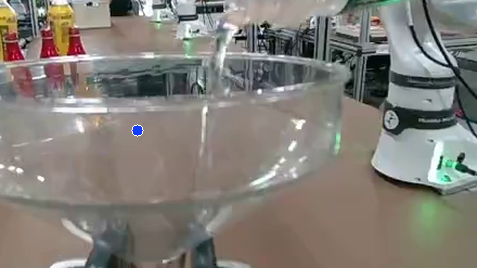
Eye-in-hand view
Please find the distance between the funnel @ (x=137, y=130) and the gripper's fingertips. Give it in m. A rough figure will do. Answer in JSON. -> {"result_m": 0.08}
